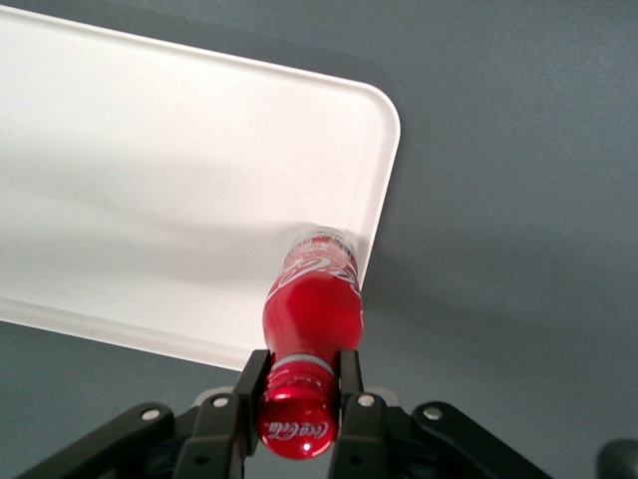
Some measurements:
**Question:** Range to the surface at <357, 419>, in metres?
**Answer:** 0.100 m.

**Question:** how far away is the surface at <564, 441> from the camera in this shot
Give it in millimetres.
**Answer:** 383 mm.

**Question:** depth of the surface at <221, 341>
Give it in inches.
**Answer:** 14.3 in.

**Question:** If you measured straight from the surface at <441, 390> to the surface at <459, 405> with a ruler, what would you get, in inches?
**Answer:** 1.0 in.

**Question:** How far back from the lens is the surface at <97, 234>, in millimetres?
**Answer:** 335 mm.

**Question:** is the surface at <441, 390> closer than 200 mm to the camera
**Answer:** No.

